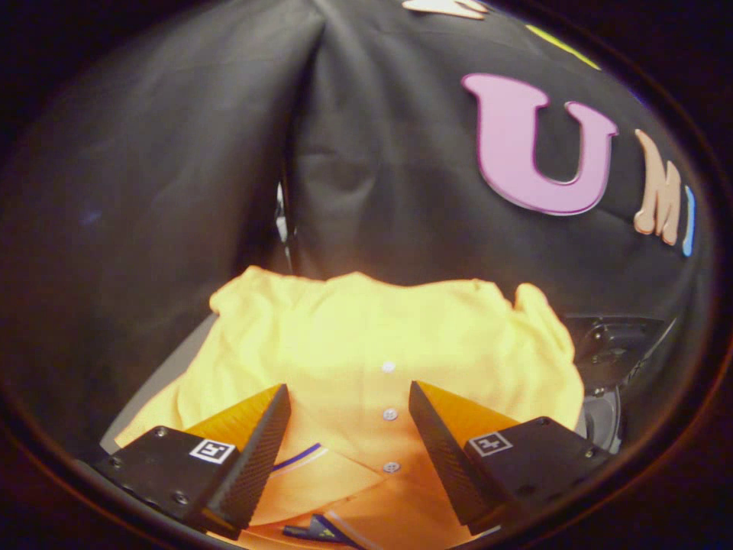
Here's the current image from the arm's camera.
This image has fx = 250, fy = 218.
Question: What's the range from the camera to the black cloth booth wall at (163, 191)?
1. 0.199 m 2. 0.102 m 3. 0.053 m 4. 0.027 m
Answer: 1. 0.199 m

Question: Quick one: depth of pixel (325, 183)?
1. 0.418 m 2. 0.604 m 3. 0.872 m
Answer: 1. 0.418 m

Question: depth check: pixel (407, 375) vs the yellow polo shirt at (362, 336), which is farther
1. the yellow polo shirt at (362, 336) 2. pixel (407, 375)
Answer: 1. the yellow polo shirt at (362, 336)

